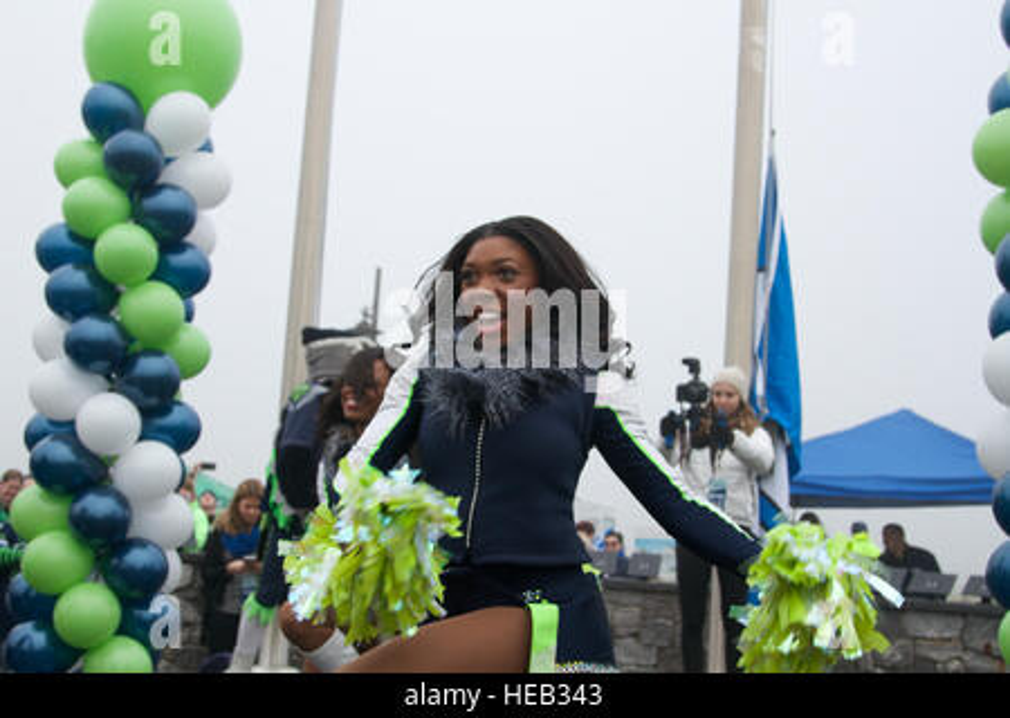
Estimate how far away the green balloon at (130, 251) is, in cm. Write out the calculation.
Edges: (92, 255), (159, 255)
Actual span ≈ 26.6 cm
Span in pixels = 159 − 92 = 67 px
Focal length ≈ 1120 px
Depth = focal length × actual span ÷ span in pixels = 1120 × 26.6 ÷ 67 = 444.7 cm
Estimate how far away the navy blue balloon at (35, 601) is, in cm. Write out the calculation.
Edges: (6, 596), (57, 596)
Actual span ≈ 20.0 cm
Span in pixels = 57 − 6 = 51 px
Depth = focal length × actual span ÷ span in pixels = 1120 × 20.0 ÷ 51 = 439.2 cm
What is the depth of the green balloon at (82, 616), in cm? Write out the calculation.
Edges: (86, 582), (86, 650)
Actual span ≈ 26.4 cm
Span in pixels = 650 − 582 = 68 px
Depth = focal length × actual span ÷ span in pixels = 1120 × 26.4 ÷ 68 = 434.8 cm
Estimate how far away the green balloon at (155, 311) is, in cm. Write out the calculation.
Edges: (150, 280), (150, 350)
Actual span ≈ 27.8 cm
Span in pixels = 350 − 280 = 70 px
Depth = focal length × actual span ÷ span in pixels = 1120 × 27.8 ÷ 70 = 444.8 cm
